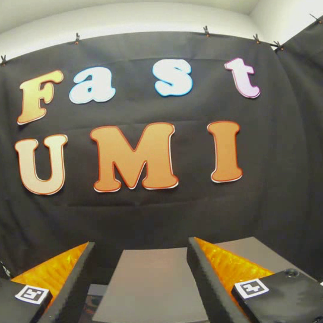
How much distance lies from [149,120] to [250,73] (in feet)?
2.22

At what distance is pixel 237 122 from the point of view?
86.2 cm

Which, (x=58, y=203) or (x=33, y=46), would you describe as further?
(x=33, y=46)

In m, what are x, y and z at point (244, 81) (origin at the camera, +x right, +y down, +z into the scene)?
(0.456, -0.492, 0.899)

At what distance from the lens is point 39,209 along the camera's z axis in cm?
75.9

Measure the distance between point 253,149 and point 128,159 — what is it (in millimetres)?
579

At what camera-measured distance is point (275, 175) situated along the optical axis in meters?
0.85

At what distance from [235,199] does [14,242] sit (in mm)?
1159

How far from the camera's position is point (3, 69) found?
0.85m

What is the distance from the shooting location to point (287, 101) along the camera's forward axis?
2.999 ft

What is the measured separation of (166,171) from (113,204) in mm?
272

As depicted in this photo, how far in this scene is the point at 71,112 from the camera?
82.5cm

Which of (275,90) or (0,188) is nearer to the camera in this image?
(0,188)

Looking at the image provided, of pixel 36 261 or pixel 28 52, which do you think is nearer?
pixel 36 261

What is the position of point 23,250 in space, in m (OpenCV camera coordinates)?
(-0.730, 0.555, 0.742)

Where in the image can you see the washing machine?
[149,292]

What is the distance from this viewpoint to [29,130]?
803 mm

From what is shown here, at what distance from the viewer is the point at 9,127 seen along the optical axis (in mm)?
803
